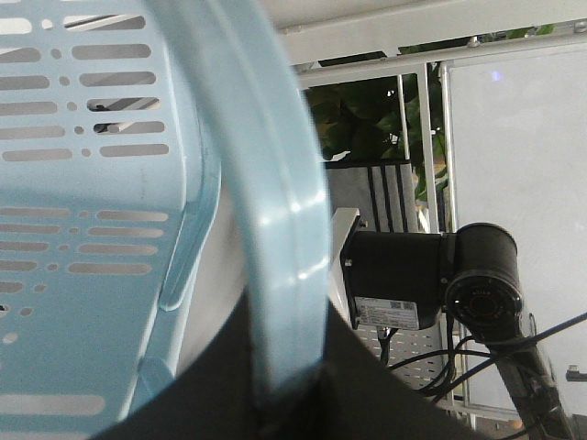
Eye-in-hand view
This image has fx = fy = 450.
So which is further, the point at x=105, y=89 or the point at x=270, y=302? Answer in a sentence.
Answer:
The farther one is the point at x=105, y=89.
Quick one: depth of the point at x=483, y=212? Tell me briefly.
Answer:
100.9 cm or so.
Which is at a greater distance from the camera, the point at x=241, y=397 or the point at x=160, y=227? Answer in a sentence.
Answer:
The point at x=160, y=227 is deeper.
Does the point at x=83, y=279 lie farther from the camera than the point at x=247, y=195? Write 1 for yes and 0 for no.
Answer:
1
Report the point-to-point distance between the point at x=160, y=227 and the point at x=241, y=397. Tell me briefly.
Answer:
About 23.6 cm.
